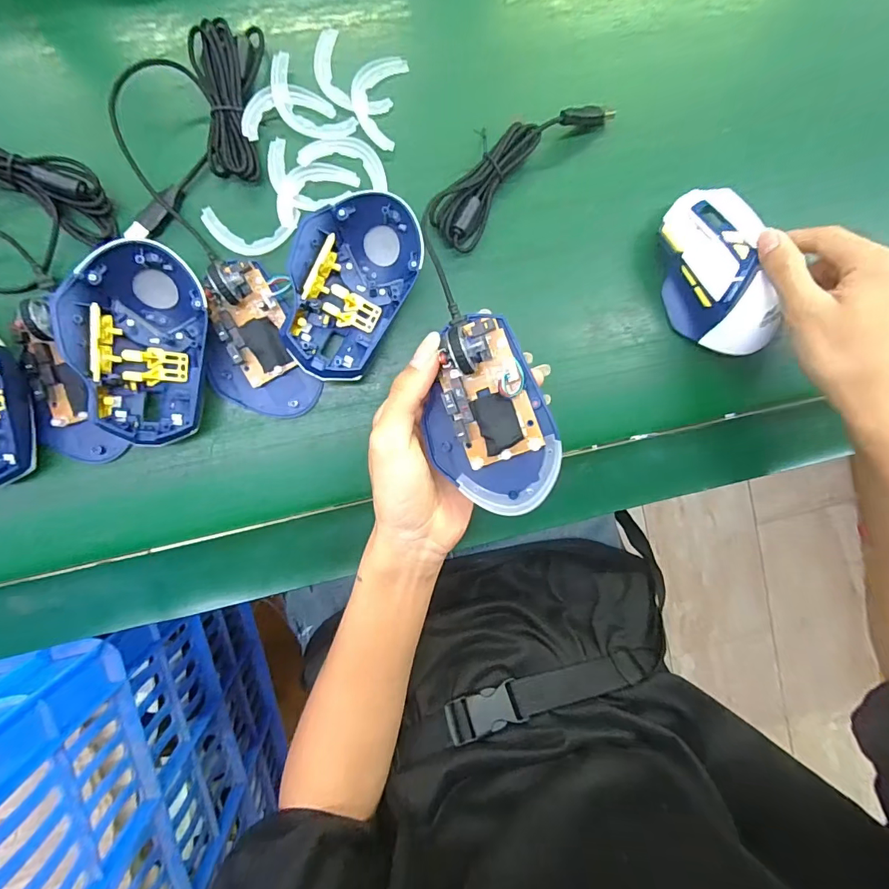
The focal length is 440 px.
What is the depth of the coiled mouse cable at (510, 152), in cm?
31.6
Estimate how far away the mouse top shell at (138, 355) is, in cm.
28.1
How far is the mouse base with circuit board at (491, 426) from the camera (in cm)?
25.2
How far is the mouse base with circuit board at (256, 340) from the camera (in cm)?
29.7
